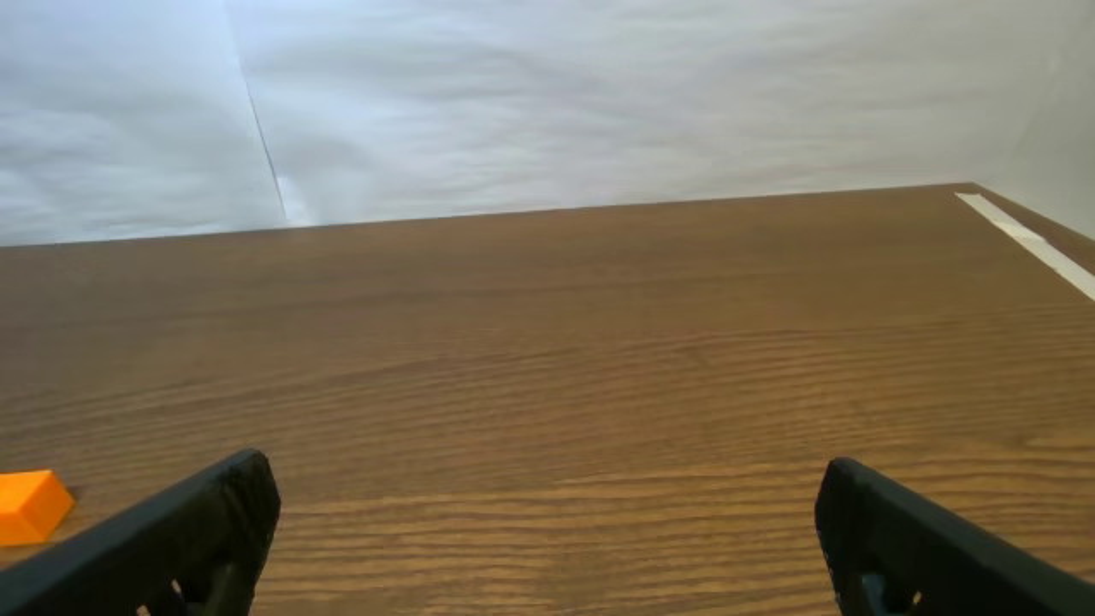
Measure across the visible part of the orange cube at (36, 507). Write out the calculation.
True span ≈ 3.5 cm
Opposite edges: (36, 471), (36, 541)
Span in pixels = 541 - 471 = 70 px
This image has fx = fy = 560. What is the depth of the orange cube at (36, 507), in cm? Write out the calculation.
Distance from the camera = focal length * true span / span in pixels = 560 * 3.5 / 70 = 28.0 cm
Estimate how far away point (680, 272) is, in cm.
49.9
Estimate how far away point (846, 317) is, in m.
0.434
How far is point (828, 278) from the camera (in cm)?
48.5
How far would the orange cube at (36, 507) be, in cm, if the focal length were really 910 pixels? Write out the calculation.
Distance from the camera = focal length * true span / span in pixels = 910 * 3.5 / 70 = 45.5 cm
